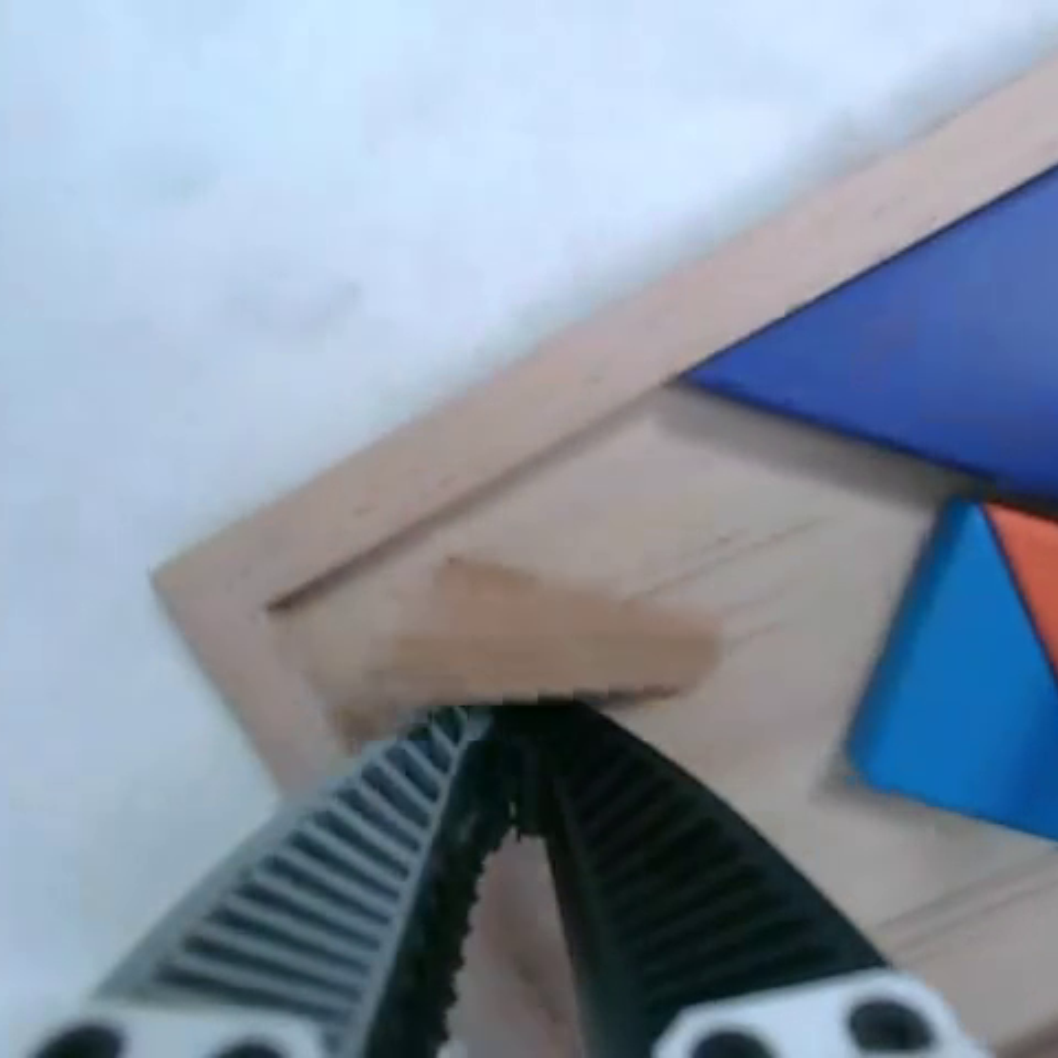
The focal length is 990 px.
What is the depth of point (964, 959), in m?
0.125
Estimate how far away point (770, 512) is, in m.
0.112
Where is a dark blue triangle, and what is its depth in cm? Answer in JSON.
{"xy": [1015, 331], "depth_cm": 10.1}
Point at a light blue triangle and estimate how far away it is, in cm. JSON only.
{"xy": [959, 695], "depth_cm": 10.8}
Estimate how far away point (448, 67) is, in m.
0.104
